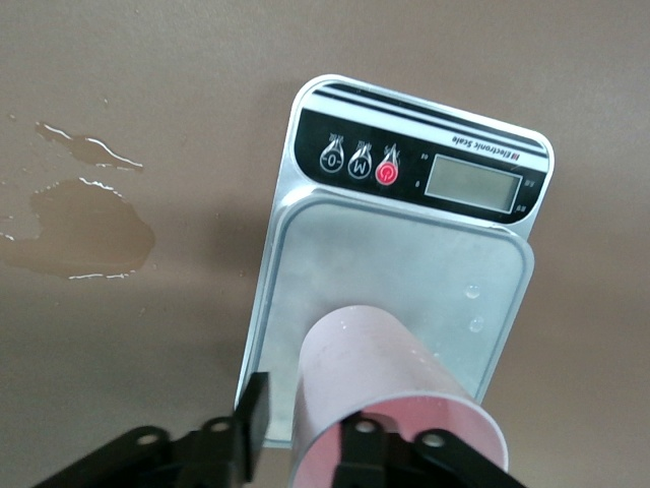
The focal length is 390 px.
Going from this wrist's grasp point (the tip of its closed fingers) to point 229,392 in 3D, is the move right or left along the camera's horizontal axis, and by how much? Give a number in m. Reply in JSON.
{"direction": "left", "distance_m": 0.052}

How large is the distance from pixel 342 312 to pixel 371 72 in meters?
0.12

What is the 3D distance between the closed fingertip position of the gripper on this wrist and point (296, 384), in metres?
0.05

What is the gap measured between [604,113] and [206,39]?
0.23 m

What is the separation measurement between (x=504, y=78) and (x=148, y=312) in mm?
237

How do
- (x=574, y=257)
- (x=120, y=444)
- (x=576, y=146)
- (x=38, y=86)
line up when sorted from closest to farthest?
1. (x=120, y=444)
2. (x=38, y=86)
3. (x=576, y=146)
4. (x=574, y=257)

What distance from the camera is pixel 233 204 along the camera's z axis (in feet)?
0.69

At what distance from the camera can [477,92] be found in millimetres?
214

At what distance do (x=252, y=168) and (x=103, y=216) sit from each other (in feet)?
0.26

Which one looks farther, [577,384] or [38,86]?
[577,384]

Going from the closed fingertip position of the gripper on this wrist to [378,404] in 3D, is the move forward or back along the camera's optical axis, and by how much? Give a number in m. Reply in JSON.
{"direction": "forward", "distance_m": 0.029}

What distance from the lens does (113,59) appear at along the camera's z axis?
0.592 feet

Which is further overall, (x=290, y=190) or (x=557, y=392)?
(x=557, y=392)

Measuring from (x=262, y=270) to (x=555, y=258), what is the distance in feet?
0.63

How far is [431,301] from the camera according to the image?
209 millimetres

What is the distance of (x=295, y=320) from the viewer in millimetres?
201

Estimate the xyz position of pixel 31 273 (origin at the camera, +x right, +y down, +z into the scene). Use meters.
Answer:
(-0.155, 0.013, 0.204)

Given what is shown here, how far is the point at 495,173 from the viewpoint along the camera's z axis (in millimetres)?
205

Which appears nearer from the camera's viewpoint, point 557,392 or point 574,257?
point 574,257

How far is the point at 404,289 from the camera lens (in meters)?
0.20

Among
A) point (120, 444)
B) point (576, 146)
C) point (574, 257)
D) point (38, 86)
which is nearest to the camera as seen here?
point (120, 444)

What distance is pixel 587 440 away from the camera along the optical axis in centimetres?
32.0

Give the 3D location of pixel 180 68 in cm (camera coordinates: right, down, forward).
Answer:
(-7.0, -8.6, 18.6)

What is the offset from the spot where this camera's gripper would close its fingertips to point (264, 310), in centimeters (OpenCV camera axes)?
(-2.2, -3.1, 3.4)

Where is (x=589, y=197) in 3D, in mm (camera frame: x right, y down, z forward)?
(165, -32, 247)

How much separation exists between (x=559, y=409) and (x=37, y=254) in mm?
366

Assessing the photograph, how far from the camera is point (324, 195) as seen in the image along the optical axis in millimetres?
183
